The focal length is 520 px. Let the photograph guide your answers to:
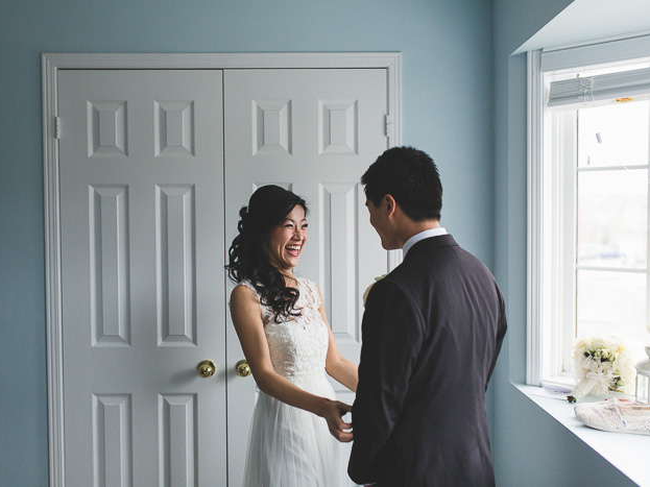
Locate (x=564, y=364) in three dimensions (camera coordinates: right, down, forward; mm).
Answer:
(936, 472, 2032)

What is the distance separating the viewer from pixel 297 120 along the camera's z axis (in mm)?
2152

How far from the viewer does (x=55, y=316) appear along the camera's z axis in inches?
85.1

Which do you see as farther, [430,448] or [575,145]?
[575,145]

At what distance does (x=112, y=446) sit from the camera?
2.18 metres

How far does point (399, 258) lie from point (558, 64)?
3.06 feet

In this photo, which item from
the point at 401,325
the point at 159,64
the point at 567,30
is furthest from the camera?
the point at 159,64

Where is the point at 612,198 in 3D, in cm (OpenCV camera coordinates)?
(105, -16, 191)

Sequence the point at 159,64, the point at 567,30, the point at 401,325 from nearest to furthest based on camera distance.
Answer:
the point at 401,325, the point at 567,30, the point at 159,64

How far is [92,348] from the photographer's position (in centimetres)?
217

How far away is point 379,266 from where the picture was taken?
85.3 inches

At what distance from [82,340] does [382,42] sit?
176 cm

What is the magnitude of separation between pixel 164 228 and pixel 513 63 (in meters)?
1.54

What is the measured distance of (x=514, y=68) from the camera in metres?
2.00

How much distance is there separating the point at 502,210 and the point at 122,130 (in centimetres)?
159

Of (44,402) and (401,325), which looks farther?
(44,402)

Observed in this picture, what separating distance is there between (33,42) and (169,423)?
66.0 inches

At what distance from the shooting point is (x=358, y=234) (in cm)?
217

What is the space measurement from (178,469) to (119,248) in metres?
0.96

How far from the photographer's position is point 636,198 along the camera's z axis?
1.85m

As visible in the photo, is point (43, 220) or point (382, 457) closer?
point (382, 457)

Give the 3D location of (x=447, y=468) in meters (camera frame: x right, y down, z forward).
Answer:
(0.28, 0.53, 1.22)

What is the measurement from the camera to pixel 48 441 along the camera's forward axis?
2187mm
